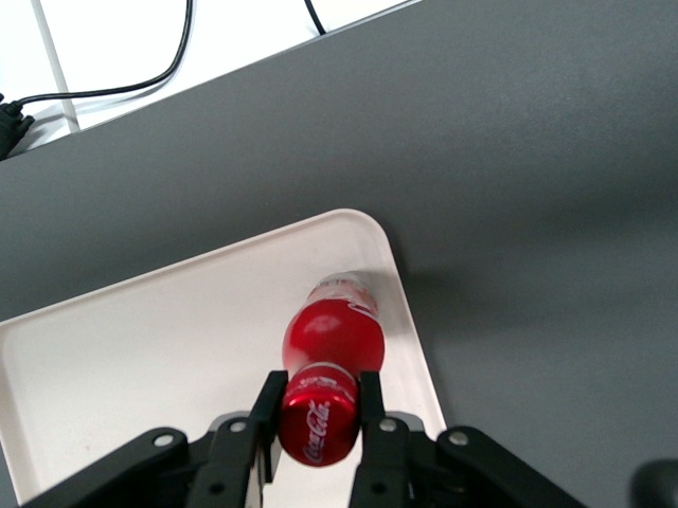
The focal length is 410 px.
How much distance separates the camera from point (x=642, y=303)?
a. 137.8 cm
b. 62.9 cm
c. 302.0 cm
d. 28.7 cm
d. 28.7 cm
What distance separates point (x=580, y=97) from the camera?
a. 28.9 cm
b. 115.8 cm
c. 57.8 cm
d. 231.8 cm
a. 28.9 cm
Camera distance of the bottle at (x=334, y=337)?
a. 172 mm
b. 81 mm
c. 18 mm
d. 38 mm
a. 172 mm
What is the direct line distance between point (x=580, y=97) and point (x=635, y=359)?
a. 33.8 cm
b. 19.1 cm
b. 19.1 cm
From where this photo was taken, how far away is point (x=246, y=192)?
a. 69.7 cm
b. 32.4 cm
b. 32.4 cm
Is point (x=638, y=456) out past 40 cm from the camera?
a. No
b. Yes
a. No
